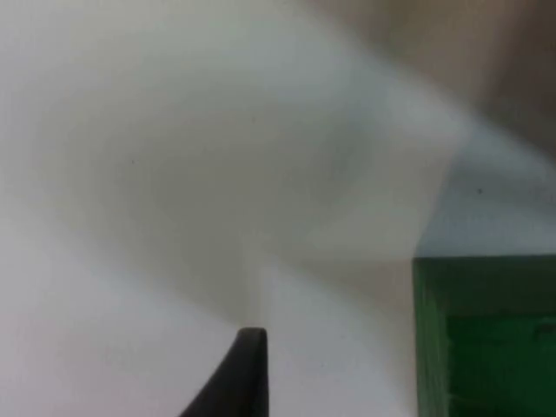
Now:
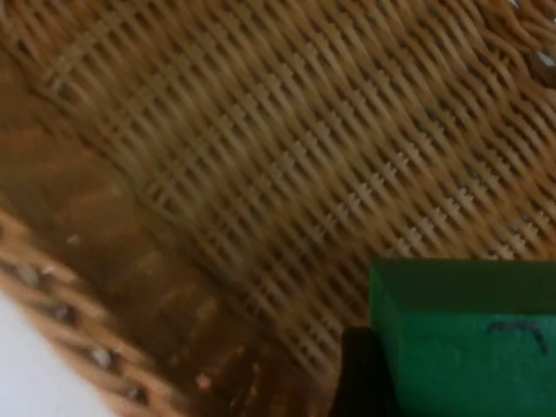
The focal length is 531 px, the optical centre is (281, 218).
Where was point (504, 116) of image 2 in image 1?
out of view
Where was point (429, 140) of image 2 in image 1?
out of view
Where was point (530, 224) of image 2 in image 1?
out of view
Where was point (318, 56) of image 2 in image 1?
out of view
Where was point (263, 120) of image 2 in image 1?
out of view
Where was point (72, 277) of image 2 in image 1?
out of view
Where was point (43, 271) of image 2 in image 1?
out of view
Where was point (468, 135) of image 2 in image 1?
out of view
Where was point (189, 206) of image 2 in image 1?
out of view
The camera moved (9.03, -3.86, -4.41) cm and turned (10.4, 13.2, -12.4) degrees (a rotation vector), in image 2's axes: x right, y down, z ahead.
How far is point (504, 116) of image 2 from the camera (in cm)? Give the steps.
Same point in image 1: out of view, so can't triangulate
Estimated depth ≈ 18.8 cm
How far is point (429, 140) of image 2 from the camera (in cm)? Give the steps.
Same point in image 1: out of view, so can't triangulate
Estimated depth ≈ 18.5 cm
